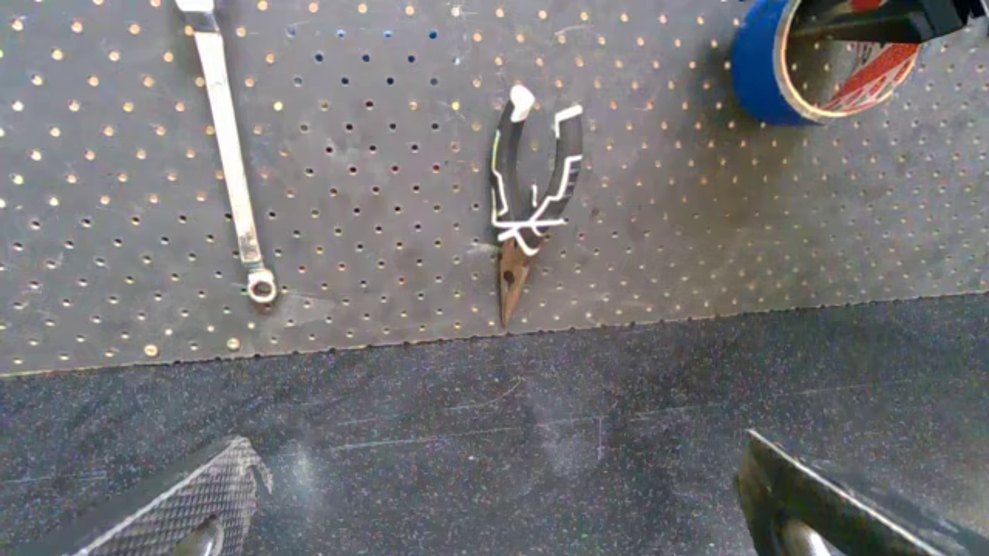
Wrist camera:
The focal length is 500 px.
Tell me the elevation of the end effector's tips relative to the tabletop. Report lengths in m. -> About 0.151 m.
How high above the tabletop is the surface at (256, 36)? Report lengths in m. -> About 0.205 m.
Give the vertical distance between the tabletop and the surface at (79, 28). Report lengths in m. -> About 0.206 m.
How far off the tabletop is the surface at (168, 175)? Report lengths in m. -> About 0.130 m.
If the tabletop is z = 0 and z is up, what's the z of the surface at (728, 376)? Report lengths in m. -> About 0.000 m.
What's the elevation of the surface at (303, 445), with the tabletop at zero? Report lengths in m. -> About 0.000 m.
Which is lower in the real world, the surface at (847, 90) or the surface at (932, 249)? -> The surface at (932, 249).
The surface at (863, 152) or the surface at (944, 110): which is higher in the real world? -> The surface at (944, 110).
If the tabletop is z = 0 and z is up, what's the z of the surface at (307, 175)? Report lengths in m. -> About 0.128 m.
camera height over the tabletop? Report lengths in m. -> About 0.230 m.
